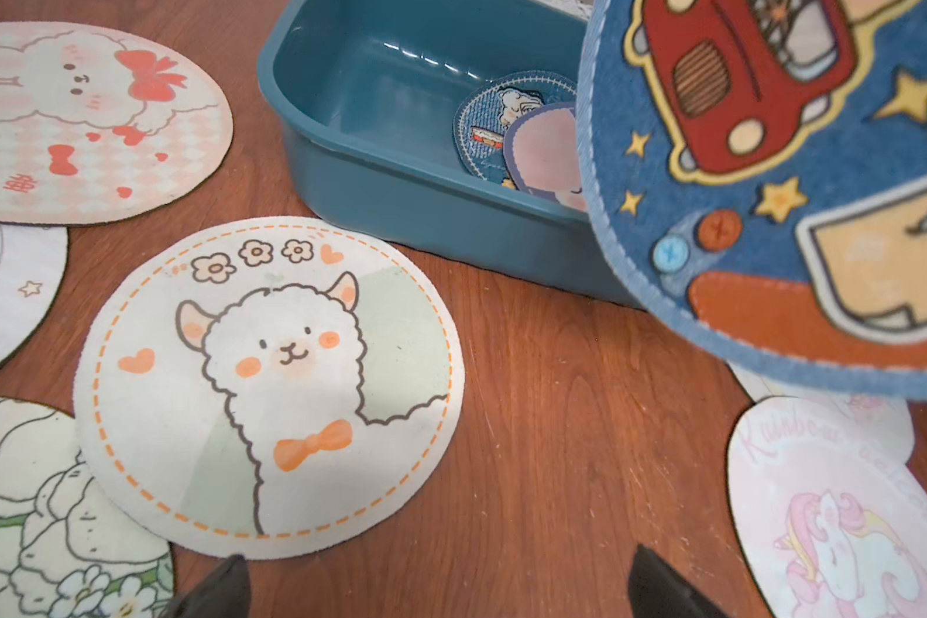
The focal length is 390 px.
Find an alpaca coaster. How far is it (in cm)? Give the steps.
Position in the image: (270, 381)
Edge pixels: (239, 221), (299, 553)
Size in pixels = sqrt((299 - 239)^2 + (553 - 221)^2) = 337 px
True size ≈ 17.0 cm
Distance = focal length * true size / size in pixels = 390 * 17.0 / 337 = 19.7 cm
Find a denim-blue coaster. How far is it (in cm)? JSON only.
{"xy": [797, 117], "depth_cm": 13.0}
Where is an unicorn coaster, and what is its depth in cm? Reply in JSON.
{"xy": [855, 559], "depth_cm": 23.2}
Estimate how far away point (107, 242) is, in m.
0.204
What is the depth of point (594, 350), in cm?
25.5
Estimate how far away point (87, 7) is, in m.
0.284
